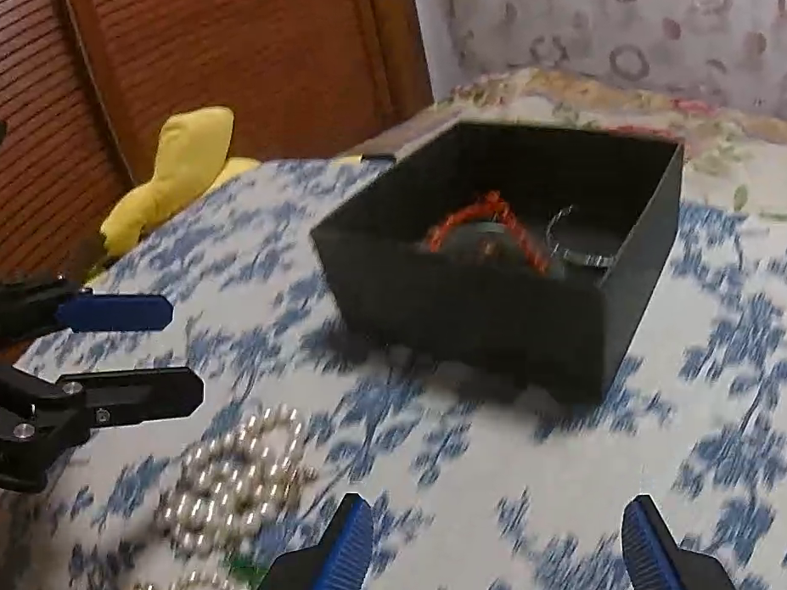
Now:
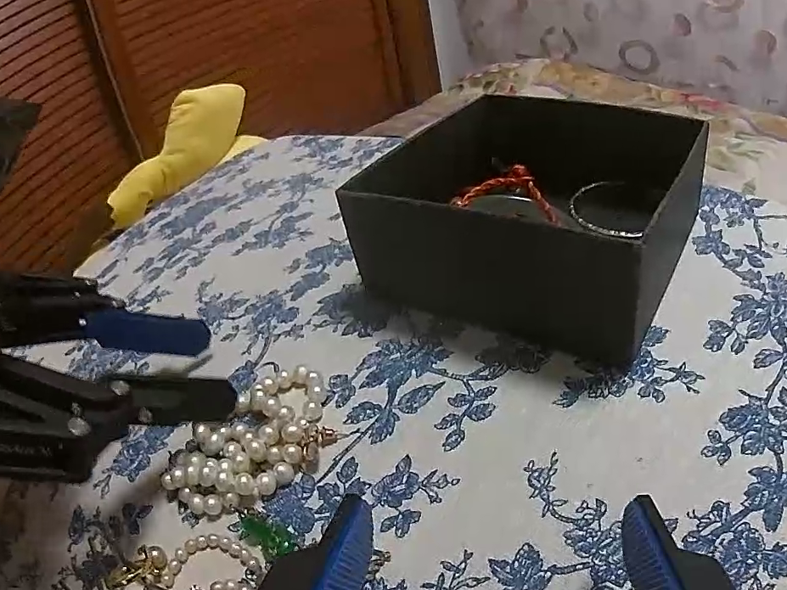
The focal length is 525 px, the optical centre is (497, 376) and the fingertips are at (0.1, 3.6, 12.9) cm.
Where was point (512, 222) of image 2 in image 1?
[483, 255]
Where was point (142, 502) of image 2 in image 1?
[136, 539]
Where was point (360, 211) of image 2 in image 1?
[334, 250]
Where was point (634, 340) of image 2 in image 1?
[606, 372]
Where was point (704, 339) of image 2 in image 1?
[679, 367]
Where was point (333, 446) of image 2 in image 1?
[314, 486]
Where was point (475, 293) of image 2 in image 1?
[450, 327]
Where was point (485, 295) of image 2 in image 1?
[460, 329]
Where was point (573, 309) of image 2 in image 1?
[543, 346]
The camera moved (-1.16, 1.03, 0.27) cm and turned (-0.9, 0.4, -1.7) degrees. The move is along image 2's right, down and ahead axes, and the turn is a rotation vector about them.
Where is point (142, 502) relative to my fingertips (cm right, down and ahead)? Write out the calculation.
Same point in image 1: (136, 539)
Lens distortion: too large to triangulate
Estimated depth ≈ 17.4 cm
Right of the camera ≈ -14.5 cm
Down from the camera ≈ 5.1 cm
Offset = (right, down, depth) − fingertips = (-14.5, 5.1, 17.4) − (0.1, 3.6, 12.9) = (-14.6, 1.5, 4.5) cm
Would the fingertips close on that exact spot? no
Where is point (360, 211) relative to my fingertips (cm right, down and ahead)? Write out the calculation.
Same point in image 1: (334, 250)
Lens distortion: small
Corrected for the turn = (334, 250) rotated by (0.9, -0.4, 1.7) degrees = (333, 236)
Disparity in x = 333 − 360 = -27 px
Pixels from centre = 333 − 497 = -164 px
Depth = (focal length × move right − pixels from centre × move ahead) / disparity = (525 × (-1.16) − (-164) × 0.27) / (-27) = (-609 − (-44.28)) / (-27) = -564.72 / (-27) = 20.9 cm
Right of the camera ≈ -5.8 cm
Down from the camera ≈ -7.0 cm
Offset = (right, down, depth) − fingertips = (-5.8, -7.0, 20.9) − (0.1, 3.6, 12.9) = (-5.9, -10.6, 8.0) cm
Would the fingertips close on that exact spot? no
